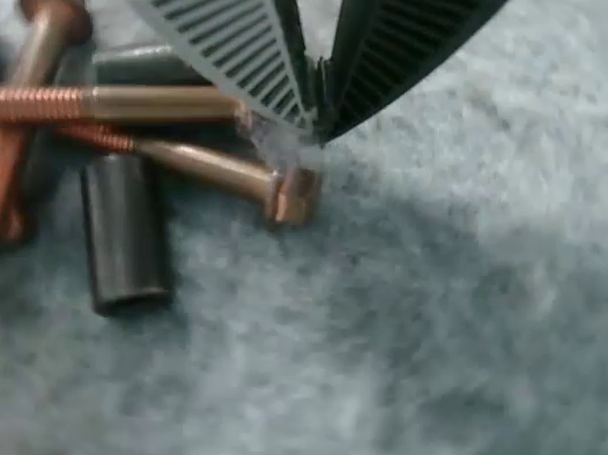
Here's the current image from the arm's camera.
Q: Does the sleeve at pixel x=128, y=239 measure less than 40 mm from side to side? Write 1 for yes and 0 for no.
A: 1
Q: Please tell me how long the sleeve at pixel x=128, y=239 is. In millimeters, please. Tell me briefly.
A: around 39 mm
